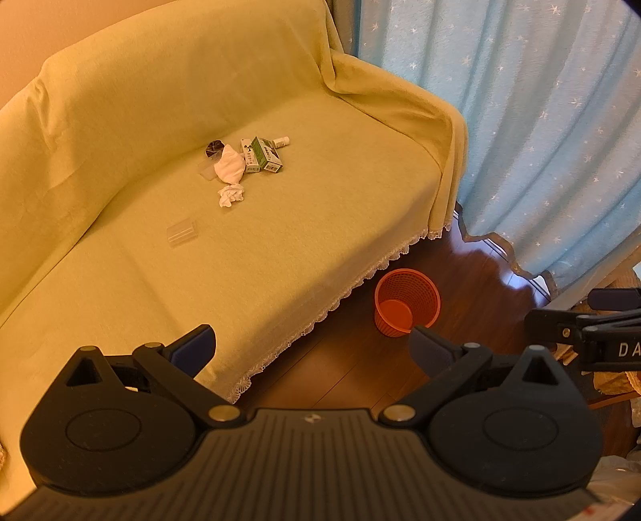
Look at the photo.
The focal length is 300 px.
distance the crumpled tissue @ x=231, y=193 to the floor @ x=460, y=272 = 91.5 cm.
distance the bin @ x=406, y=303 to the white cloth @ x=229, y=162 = 73.2 cm.
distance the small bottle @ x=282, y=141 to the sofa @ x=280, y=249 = 34.9 cm.
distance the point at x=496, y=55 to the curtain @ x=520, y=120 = 21.5 cm.
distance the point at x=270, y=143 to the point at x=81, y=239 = 63.1 cm.
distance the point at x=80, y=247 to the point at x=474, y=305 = 137.6 cm.
